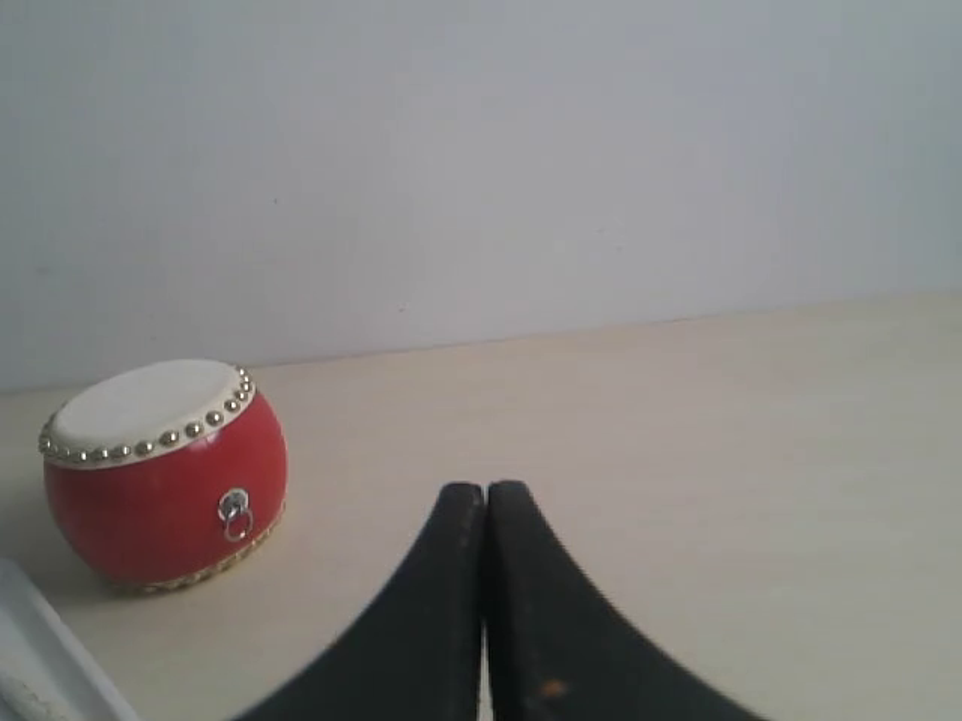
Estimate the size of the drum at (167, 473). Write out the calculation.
Physical size ≈ 14.3 cm
Edges: (129, 372), (206, 577)
Apparent size = sqrt((206 - 129)^2 + (577 - 372)^2) = 219 px
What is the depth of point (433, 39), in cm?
60.7
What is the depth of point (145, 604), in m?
0.425
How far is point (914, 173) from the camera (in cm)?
64.8
